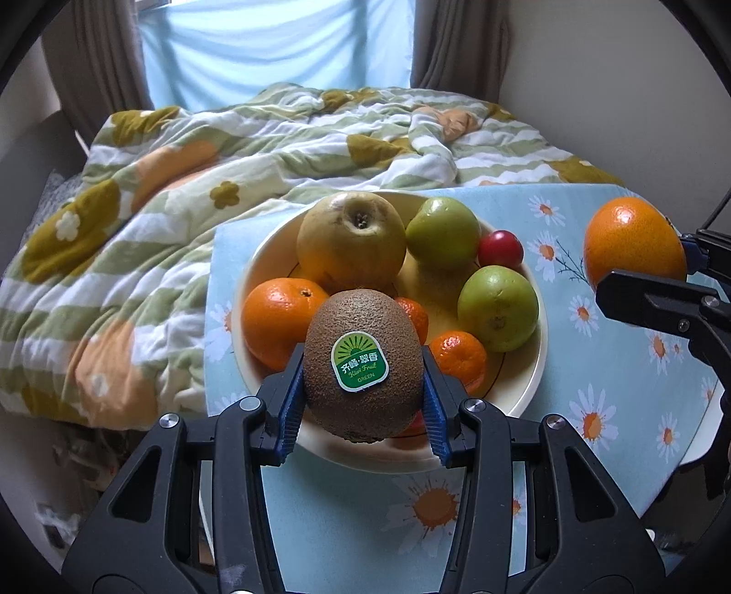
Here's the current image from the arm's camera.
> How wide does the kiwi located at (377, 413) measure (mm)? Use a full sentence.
The width across the kiwi located at (377, 413) works out to 43mm.
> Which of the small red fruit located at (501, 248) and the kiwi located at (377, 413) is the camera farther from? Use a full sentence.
Comparing how far the small red fruit located at (501, 248) and the kiwi located at (377, 413) are from the camera, the farther is the small red fruit.
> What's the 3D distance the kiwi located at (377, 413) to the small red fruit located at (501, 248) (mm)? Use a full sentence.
The distance from the kiwi located at (377, 413) to the small red fruit located at (501, 248) is 134mm.
